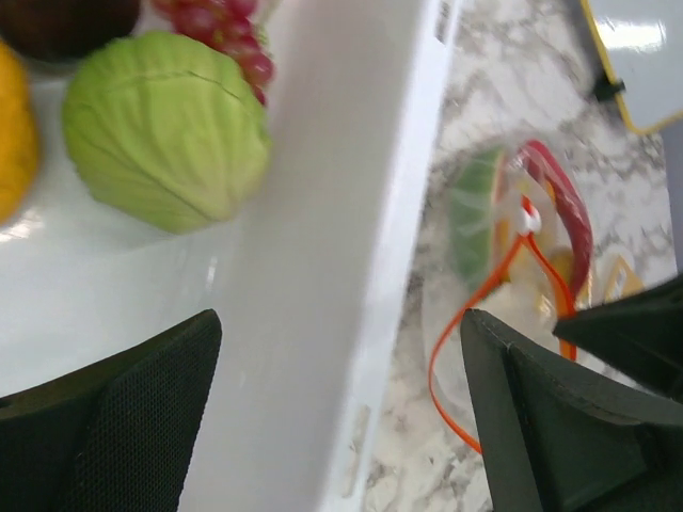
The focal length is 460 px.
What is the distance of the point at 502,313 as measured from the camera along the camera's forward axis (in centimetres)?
41.4

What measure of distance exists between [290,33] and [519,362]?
289 millimetres

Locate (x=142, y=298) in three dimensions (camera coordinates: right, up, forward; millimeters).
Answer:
(-119, -25, 283)

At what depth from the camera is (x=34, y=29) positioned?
0.671ft

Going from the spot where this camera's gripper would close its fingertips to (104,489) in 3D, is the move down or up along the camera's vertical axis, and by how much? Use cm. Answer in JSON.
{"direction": "down", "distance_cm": 2.1}

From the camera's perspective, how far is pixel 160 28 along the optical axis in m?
0.260

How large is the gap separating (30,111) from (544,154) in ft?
1.257

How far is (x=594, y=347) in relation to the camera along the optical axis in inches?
12.02

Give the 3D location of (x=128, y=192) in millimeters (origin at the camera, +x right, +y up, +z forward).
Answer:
(-96, 29, 212)

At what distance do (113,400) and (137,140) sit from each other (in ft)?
0.467

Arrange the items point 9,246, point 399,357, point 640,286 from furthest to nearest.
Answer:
point 640,286 > point 399,357 > point 9,246

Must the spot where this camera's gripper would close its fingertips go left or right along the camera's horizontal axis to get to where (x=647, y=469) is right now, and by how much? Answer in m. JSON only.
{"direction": "right", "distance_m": 0.037}

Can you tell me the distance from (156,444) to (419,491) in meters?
0.364

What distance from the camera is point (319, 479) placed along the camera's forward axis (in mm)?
186

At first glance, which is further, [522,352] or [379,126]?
[379,126]

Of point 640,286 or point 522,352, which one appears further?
point 640,286

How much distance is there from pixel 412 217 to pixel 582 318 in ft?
0.579

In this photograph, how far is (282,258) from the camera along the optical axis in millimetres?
253

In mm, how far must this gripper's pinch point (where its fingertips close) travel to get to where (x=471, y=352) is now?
42

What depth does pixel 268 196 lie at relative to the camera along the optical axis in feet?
0.930

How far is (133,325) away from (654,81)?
1.927ft

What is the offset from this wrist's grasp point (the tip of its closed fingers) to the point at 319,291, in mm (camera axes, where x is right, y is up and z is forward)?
(-10, 3, 72)

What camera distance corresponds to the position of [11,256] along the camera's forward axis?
0.816ft

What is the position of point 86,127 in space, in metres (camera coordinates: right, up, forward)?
(-0.107, 0.054, 0.199)

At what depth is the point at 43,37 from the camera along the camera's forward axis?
0.684 feet

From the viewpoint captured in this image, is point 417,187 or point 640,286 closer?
point 417,187

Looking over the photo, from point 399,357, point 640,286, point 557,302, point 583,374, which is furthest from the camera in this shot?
point 640,286
